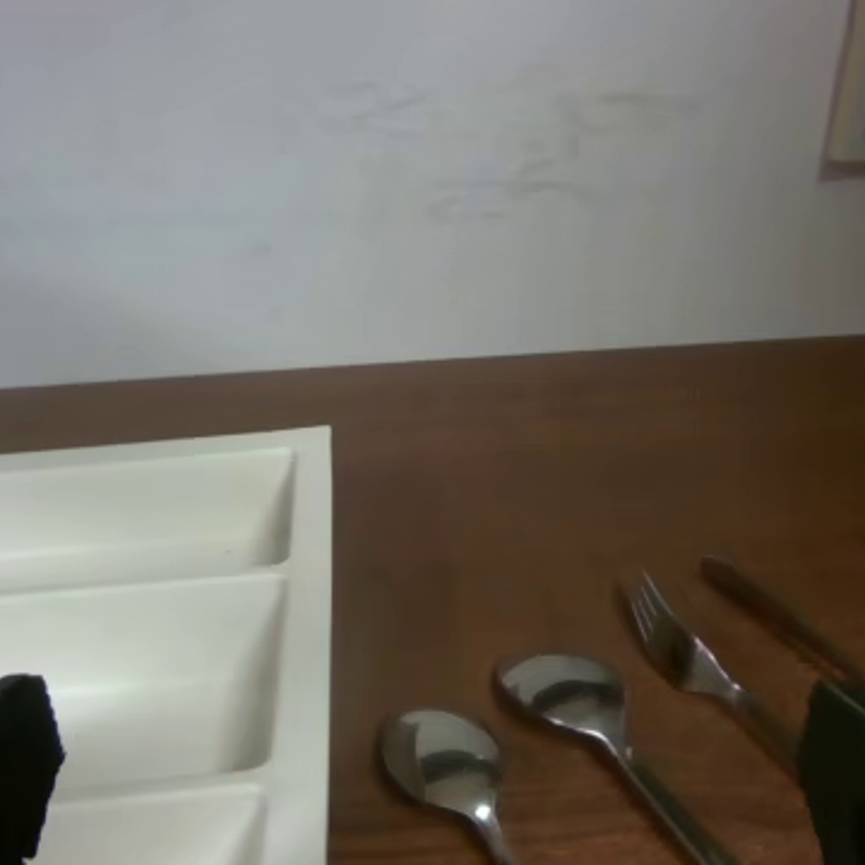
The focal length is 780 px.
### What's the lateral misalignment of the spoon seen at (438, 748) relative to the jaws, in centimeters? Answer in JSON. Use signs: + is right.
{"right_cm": 0.7}

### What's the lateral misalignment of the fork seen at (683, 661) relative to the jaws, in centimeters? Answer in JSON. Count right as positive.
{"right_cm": 11.0}

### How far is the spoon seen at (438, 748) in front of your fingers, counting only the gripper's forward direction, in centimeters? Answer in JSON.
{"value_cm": 14.8}

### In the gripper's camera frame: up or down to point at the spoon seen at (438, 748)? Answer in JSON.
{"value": "down"}

